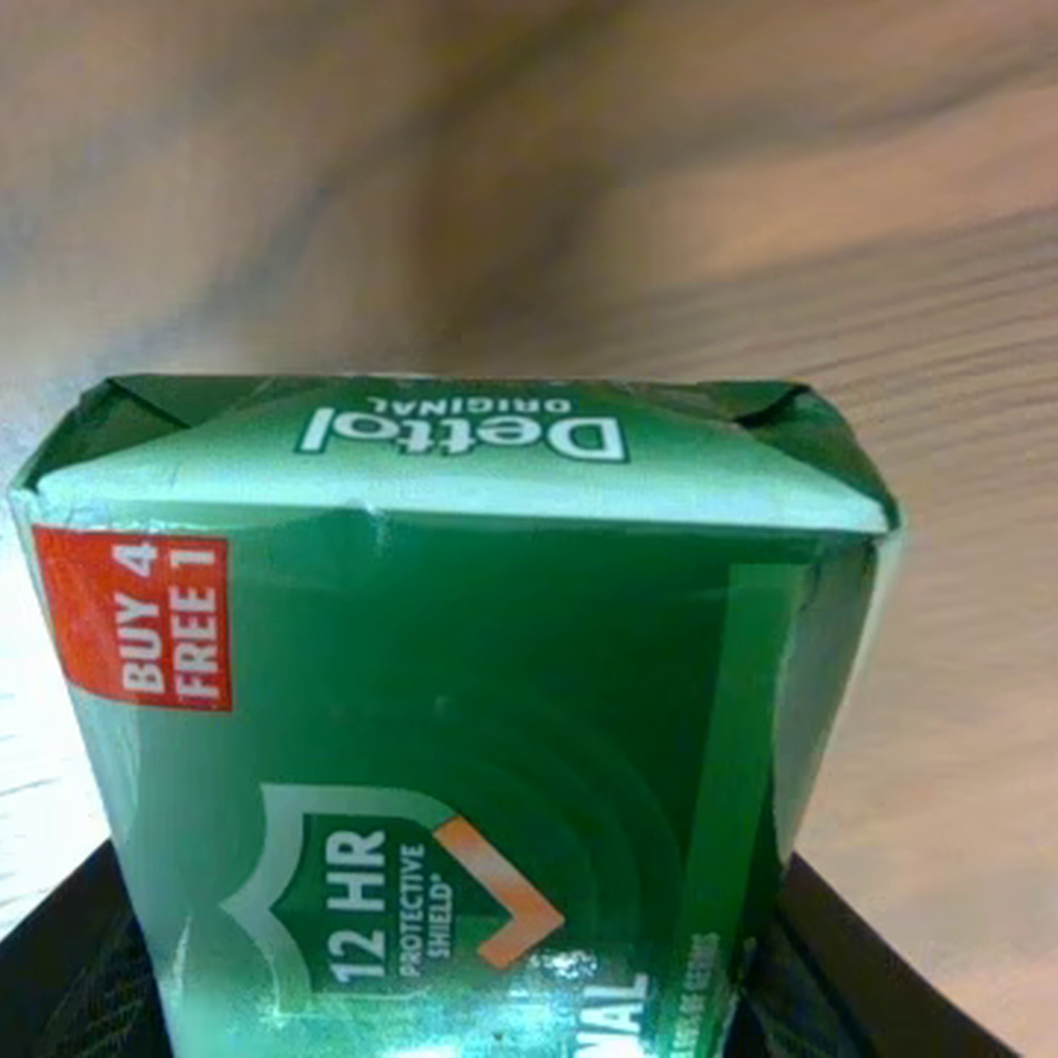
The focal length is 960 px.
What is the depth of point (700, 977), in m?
0.067
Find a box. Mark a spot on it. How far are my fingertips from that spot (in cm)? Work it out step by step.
Where the fingertips would meet: pixel (450, 874), depth ≈ 9.5 cm
Box: pixel (456, 612), depth ≈ 5.4 cm
Forward = object depth − fingertip depth = 5.4 − 9.5 = -4.1 cm
Right of the fingertips ≈ 0.0 cm
Down from the fingertips ≈ -3.0 cm
Straight-line distance = √(forward² + right² + down²) = √((-4.1)² + 0.0² + (-3.0)²) = 5.1 cm
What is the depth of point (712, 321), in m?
0.157
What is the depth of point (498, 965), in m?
0.064
